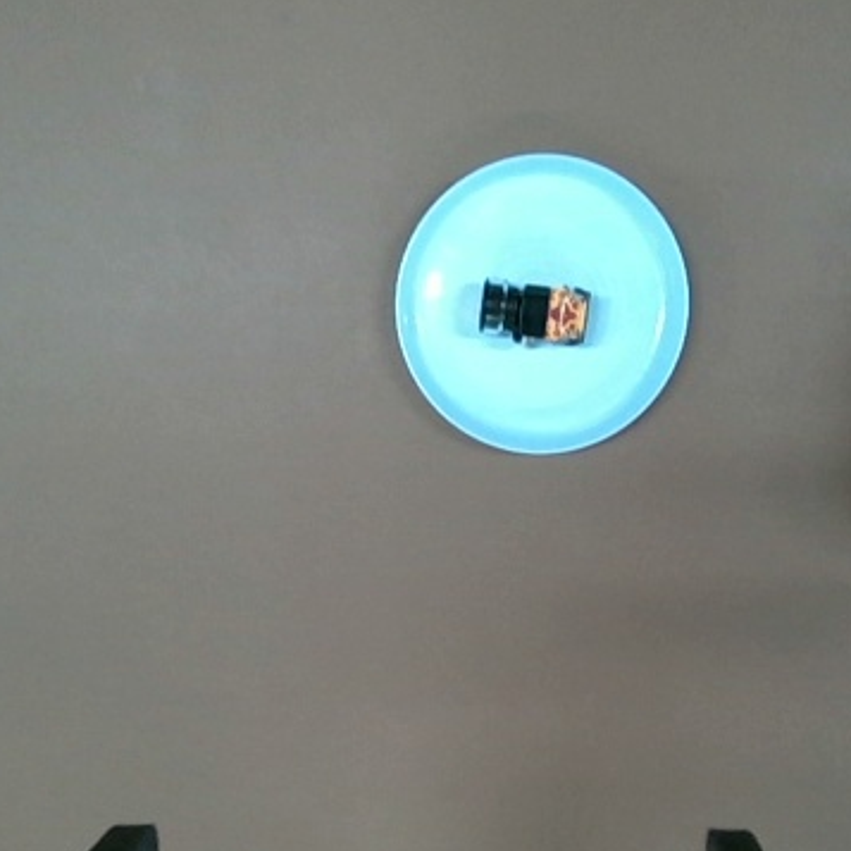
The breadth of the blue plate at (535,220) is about 18.5 cm.
